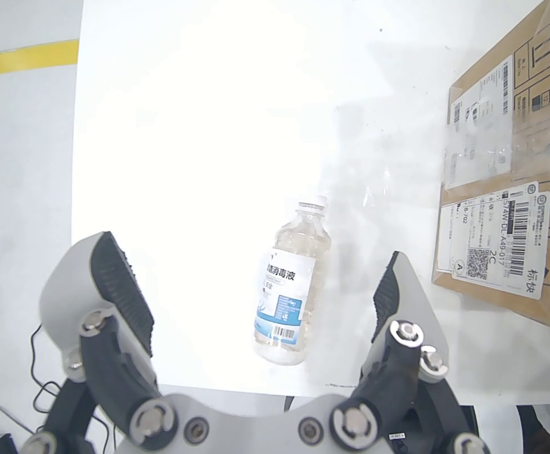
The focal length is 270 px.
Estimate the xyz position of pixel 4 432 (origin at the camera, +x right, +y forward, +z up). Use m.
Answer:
(-1.141, 0.916, -0.868)

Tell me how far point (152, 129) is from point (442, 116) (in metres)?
0.363

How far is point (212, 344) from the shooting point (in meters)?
0.336

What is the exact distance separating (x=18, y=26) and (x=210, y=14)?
1.319 meters

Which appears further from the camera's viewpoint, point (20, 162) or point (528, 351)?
point (20, 162)

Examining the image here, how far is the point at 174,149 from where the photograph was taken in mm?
345

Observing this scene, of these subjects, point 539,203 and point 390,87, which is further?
point 390,87

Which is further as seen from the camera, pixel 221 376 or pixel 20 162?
pixel 20 162

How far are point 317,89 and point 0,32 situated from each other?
1543 millimetres

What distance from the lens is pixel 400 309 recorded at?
0.318ft

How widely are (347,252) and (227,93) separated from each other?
25.2 centimetres

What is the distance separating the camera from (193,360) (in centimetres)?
33.6

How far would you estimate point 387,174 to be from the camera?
336 mm

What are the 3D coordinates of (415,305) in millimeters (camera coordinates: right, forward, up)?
(50, 96, -28)

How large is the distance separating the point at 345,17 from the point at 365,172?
0.199 meters

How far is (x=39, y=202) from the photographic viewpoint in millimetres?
956

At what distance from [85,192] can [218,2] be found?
30.8 centimetres

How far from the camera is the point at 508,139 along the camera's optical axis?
0.755ft

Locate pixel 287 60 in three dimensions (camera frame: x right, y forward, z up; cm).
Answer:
(1.6, 34.6, 21.0)

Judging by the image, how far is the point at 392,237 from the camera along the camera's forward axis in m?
0.333

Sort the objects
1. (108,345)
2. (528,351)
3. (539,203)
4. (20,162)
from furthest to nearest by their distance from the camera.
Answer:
(20,162) > (528,351) > (539,203) > (108,345)

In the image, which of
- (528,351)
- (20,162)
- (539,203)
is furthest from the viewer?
(20,162)

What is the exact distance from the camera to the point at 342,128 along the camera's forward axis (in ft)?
1.117
